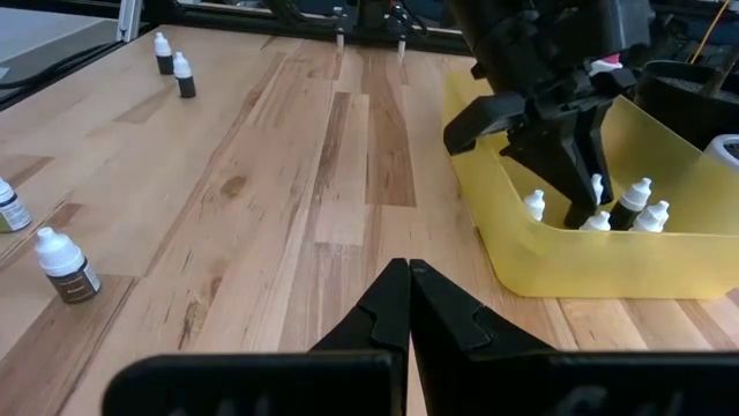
the yellow tray near (x=507, y=250) lateral side	right
the yellow tray near (x=507, y=250) depth (from camera)	0.24 meters
